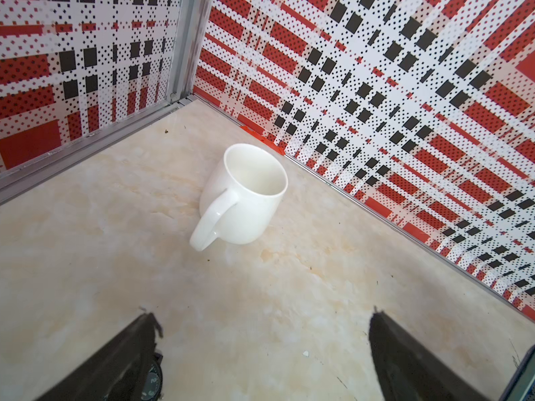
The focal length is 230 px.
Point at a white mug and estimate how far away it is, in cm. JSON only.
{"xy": [229, 196], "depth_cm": 22.5}
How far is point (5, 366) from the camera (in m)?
0.150
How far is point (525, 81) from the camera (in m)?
0.350
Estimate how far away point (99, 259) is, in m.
0.212
